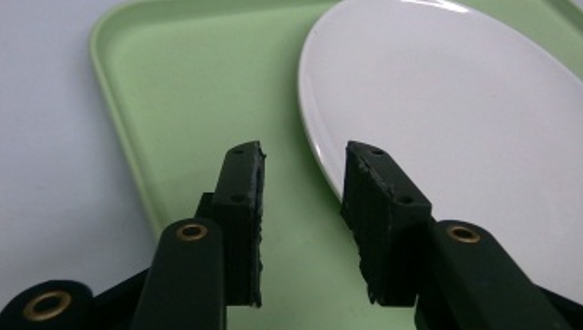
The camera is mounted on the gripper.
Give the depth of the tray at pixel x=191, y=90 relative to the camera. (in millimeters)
176 millimeters

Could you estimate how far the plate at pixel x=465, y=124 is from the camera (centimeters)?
23.0 centimeters

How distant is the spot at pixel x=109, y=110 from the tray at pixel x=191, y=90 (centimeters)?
4.2 centimeters

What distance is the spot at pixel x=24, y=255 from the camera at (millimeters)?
129 millimeters

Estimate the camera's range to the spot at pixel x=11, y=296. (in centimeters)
12.2 centimeters

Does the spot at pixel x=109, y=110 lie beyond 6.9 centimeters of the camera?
yes

